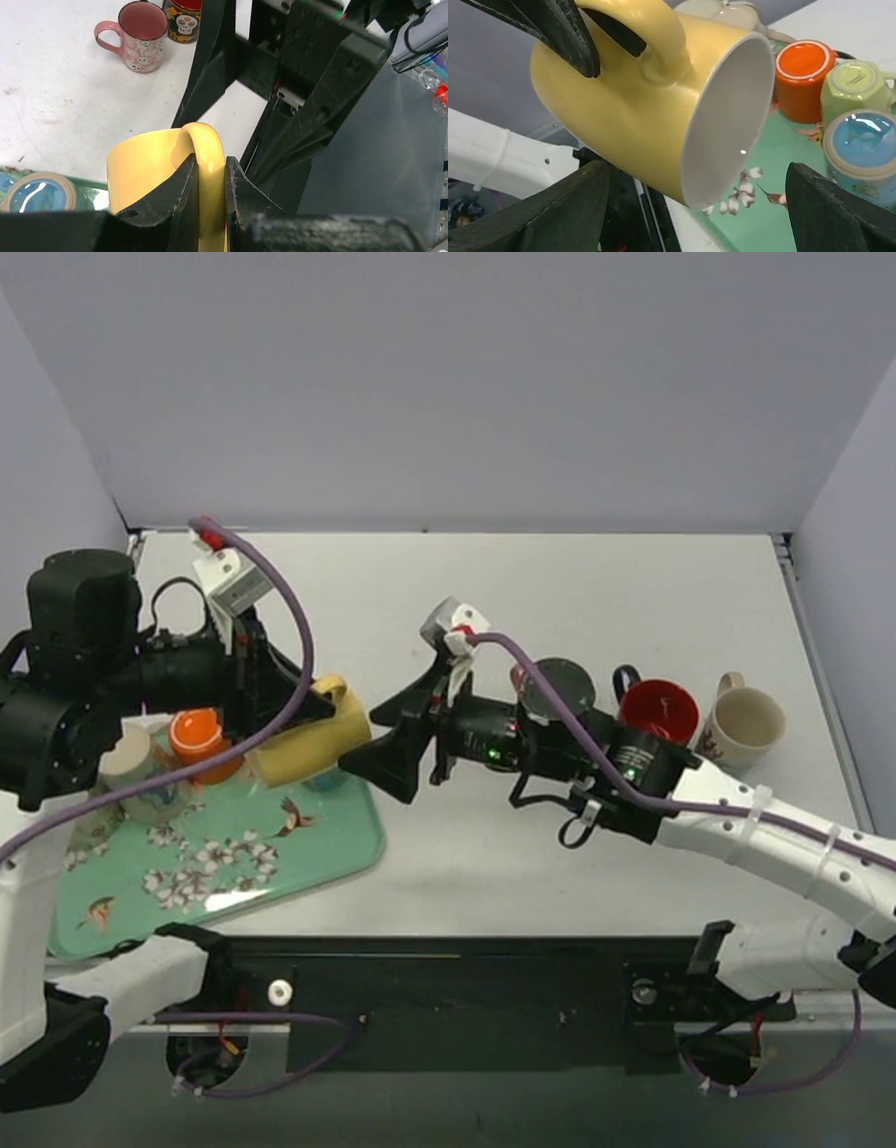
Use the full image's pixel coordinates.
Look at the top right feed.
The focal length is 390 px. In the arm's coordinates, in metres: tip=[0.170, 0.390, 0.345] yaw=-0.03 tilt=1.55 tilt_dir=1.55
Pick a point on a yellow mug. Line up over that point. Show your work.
Yellow mug: pixel (638, 119)
Spot straight below the gripper: (696, 171)
Offset right in the image ≈ -0.014 m
Offset up in the image ≈ 0.011 m
Image right, in the arm's axes = (cos(yaw), sin(yaw)) = (cos(-0.03), sin(-0.03)) = (1.000, -0.030)
Image up, in the arm's axes = (-sin(yaw), cos(yaw)) = (0.030, 1.000)
Move = offset right × image right + offset up × image up = -0.014 × (1.000, -0.030) + 0.011 × (0.030, 1.000) = (-0.014, 0.011) m
Goal = tip + move = (0.170, 0.390) + (-0.014, 0.011) = (0.156, 0.401) m
Length of the move = √((-0.014)² + 0.011²) = 0.018 m
Lined up before moving (within 0.02 m)? 0.018 < 0.02, so yes
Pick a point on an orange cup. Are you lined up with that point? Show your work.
Orange cup: pixel (804, 74)
Spot straight below the gripper: (696, 171)
Offset right in the image ≈ 0.051 m
Offset up in the image ≈ 0.275 m
Image right, in the arm's axes = (cos(yaw), sin(yaw)) = (cos(-0.03), sin(-0.03)) = (1.000, -0.030)
Image up, in the arm's axes = (-sin(yaw), cos(yaw)) = (0.030, 1.000)
Move = offset right × image right + offset up × image up = 0.051 × (1.000, -0.030) + 0.275 × (0.030, 1.000) = (0.059, 0.273) m
Goal = tip + move = (0.170, 0.390) + (0.059, 0.273) = (0.229, 0.663) m
Length of the move = √(0.059² + 0.273²) = 0.279 m
Lined up (within 0.02 m)? 0.279 ≥ 0.02, so no
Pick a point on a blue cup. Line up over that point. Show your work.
Blue cup: pixel (872, 146)
Spot straight below the gripper: (696, 171)
Offset right in the image ≈ 0.098 m
Offset up in the image ≈ 0.136 m
Image right, in the arm's axes = (cos(yaw), sin(yaw)) = (cos(-0.03), sin(-0.03)) = (1.000, -0.030)
Image up, in the arm's axes = (-sin(yaw), cos(yaw)) = (0.030, 1.000)
Move = offset right × image right + offset up × image up = 0.098 × (1.000, -0.030) + 0.136 × (0.030, 1.000) = (0.102, 0.133) m
Goal = tip + move = (0.170, 0.390) + (0.102, 0.133) = (0.272, 0.523) m
Length of the move = √(0.102² + 0.133²) = 0.168 m
Lined up before moving (within 0.02 m)? 0.168 ≥ 0.02, so no
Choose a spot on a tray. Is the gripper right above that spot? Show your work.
Tray: pixel (780, 236)
Spot straight below the gripper: (696, 171)
Offset right in the image ≈ -0.016 m, ignoring height (the point only appears right of the landing spot because of the viewpoint)
Offset up in the image ≈ 0.107 m, ignoring height (the point only appears below the landing spot because of the viewpoint)
Image right, in the arm's axes = (cos(yaw), sin(yaw)) = (cos(-0.03), sin(-0.03)) = (1.000, -0.030)
Image up, in the arm's axes = (-sin(yaw), cos(yaw)) = (0.030, 1.000)
Move = offset right × image right + offset up × image up = -0.016 × (1.000, -0.030) + 0.107 × (0.030, 1.000) = (-0.013, 0.107) m
Goal = tip + move = (0.170, 0.390) + (-0.013, 0.107) = (0.157, 0.497) m
Length of the move = √((-0.013)² + 0.107²) = 0.108 m
Lined up (within 0.02 m)? 0.108 ≥ 0.02, so no
